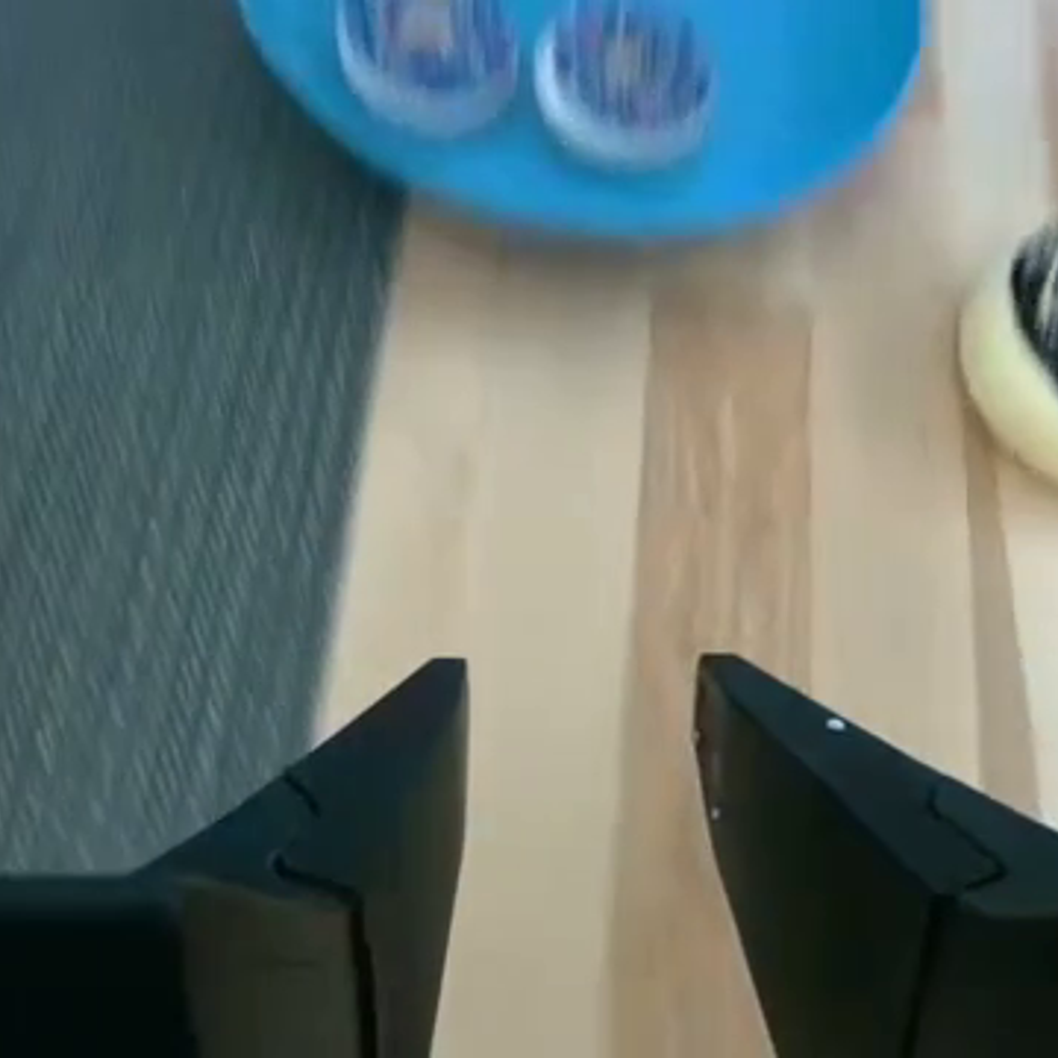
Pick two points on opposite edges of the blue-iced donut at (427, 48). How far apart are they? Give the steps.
True size ≈ 4.5 cm
Edges: (342, 67), (518, 67)
Size in the image = 518 - 342 = 176 px
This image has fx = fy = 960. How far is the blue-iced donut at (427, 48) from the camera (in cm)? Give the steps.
Depth = focal length × true size / size in the image = 960 × 4.5 / 176 = 24.5 cm
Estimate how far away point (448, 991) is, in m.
0.195
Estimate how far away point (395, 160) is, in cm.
22.4
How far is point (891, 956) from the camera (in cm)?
6.3
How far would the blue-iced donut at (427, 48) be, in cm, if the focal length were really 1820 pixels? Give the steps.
Depth = focal length × true size / size in the image = 1820 × 4.5 / 176 = 46.5 cm
